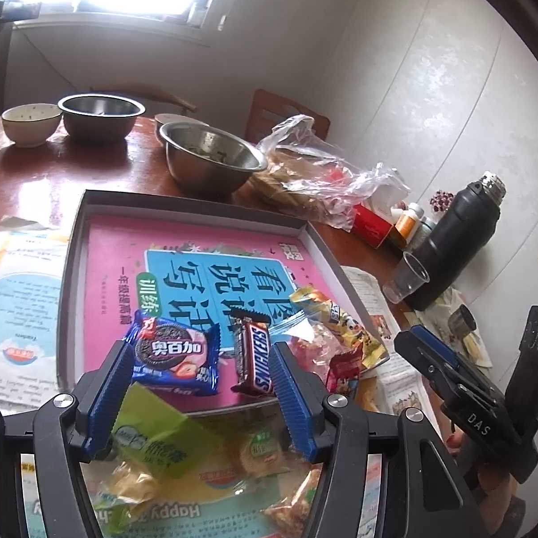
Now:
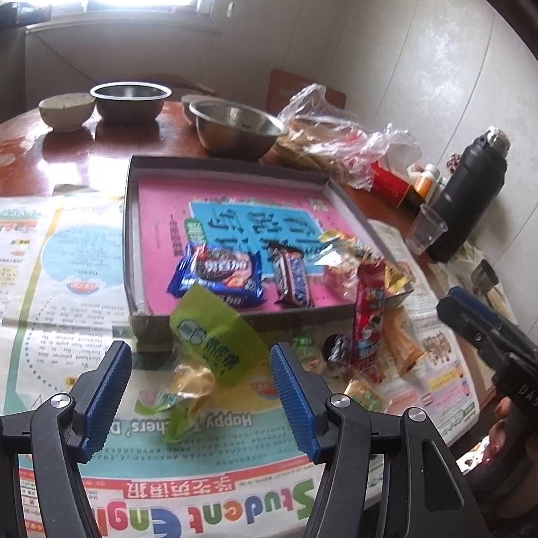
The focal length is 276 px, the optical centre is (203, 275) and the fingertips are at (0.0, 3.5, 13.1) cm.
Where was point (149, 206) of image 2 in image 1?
[99, 254]
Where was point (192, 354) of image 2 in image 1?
[132, 458]
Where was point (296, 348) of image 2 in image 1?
[251, 445]
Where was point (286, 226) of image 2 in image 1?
[254, 282]
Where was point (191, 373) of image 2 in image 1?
[131, 478]
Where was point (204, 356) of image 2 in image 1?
[146, 458]
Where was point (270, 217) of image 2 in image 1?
[236, 270]
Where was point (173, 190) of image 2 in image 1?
[129, 233]
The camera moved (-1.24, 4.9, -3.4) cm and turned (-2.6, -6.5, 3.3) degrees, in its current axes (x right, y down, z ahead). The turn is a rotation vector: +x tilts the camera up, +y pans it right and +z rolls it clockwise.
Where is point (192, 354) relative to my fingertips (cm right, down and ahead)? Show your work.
Match in image 1: (132, 458)
Lens distortion: too large to triangulate
Estimated depth ≈ 16.9 cm
Right of the camera ≈ -0.7 cm
Down from the camera ≈ 5.0 cm
Offset = (right, down, depth) - fingertips = (-0.7, 5.0, 16.9) - (0.0, 3.5, 13.1) = (-0.7, 1.5, 3.8) cm
If I closed now, would that point be between the fingertips? no
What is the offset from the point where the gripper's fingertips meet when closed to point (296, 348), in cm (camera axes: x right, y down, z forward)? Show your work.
Match in image 1: (251, 445)
Lens distortion: too large to triangulate
Estimated depth ≈ 18.9 cm
Right of the camera ≈ 6.8 cm
Down from the camera ≈ 5.4 cm
Offset = (right, down, depth) - fingertips = (6.8, 5.4, 18.9) - (0.0, 3.5, 13.1) = (6.8, 1.9, 5.8) cm
If I closed now, would that point be between the fingertips? no
